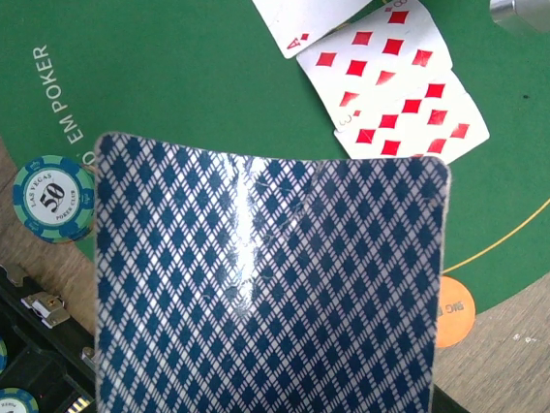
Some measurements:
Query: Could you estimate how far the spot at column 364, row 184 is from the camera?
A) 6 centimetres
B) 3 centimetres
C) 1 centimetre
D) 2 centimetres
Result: A
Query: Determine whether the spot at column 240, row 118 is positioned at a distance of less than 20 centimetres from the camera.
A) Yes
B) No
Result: B
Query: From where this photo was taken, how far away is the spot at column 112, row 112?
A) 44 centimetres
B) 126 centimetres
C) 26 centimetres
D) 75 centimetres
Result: C
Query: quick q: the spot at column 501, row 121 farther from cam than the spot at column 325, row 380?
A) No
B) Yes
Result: B
